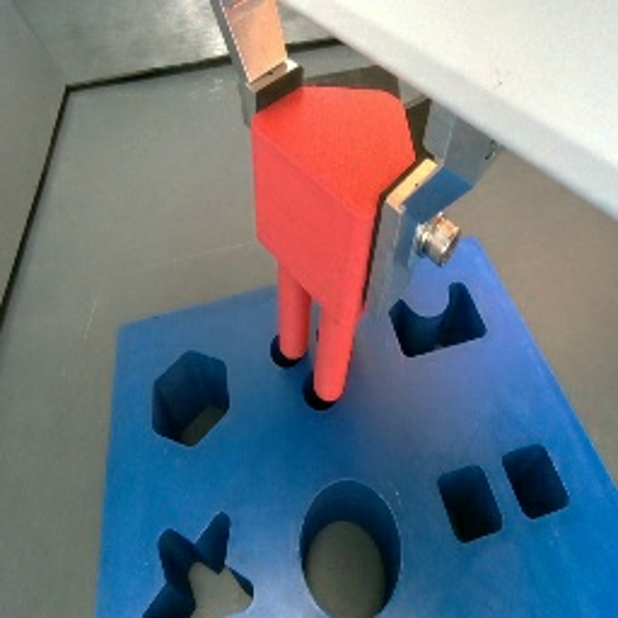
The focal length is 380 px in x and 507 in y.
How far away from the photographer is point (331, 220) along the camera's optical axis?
0.122 m

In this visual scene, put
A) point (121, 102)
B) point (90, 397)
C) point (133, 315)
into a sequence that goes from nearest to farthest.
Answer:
point (90, 397), point (133, 315), point (121, 102)

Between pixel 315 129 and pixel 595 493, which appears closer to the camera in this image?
pixel 315 129

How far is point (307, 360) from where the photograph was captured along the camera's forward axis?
0.207 m

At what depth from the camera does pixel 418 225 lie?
0.112m

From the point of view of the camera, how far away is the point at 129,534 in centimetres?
16.8

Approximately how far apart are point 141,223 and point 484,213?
0.306m

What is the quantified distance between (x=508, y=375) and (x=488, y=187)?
19.7cm

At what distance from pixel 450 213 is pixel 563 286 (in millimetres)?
97

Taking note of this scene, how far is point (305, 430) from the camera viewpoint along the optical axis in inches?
7.41

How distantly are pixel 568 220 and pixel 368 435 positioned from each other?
263 millimetres

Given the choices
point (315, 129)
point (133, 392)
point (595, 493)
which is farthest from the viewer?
point (133, 392)

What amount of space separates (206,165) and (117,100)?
0.533 feet

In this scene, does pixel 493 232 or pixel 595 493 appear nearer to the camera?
pixel 595 493

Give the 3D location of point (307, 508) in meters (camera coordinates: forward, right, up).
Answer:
(0.170, 0.003, -0.067)

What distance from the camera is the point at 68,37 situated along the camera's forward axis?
448 millimetres

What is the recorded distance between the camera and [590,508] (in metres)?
0.166

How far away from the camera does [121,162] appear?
15.20 inches

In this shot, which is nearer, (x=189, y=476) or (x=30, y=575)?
(x=189, y=476)

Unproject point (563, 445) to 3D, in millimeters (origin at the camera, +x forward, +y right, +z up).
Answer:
(180, 126, -48)

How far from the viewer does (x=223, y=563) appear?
7.75 inches

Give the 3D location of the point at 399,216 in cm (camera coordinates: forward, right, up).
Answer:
(10.7, 2.8, 2.0)

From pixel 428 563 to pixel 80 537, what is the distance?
0.191 meters
